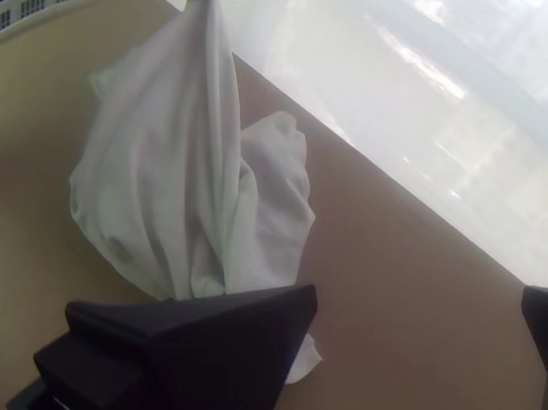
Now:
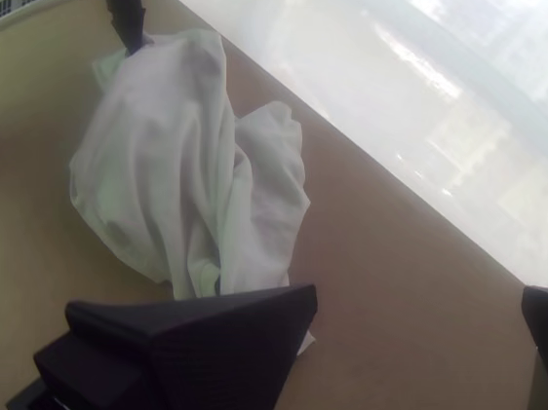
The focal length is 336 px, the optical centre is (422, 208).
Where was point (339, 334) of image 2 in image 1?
[347, 345]
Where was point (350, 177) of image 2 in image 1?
[355, 185]
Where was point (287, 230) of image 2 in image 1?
[292, 246]
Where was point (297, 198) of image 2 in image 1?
[303, 213]
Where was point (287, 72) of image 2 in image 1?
[290, 77]
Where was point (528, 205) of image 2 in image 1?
[536, 206]
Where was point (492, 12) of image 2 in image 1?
[495, 12]
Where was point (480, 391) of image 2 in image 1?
[488, 397]
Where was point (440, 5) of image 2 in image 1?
[443, 7]
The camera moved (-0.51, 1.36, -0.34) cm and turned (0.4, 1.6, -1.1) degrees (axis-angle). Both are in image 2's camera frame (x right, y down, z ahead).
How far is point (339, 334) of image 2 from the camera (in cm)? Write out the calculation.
In image 1: (347, 345)
Lens distortion: too large to triangulate
Depth ≈ 33.9 cm
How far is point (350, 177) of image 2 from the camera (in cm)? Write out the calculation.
In image 1: (355, 185)
Lens distortion: small
Without the rotation = (355, 185) rotated by (-0.4, -1.6, 1.1) degrees = (346, 186)
Shift in y = 186 − 177 = 9 px, too small to triangulate
Depth ≈ 50.1 cm
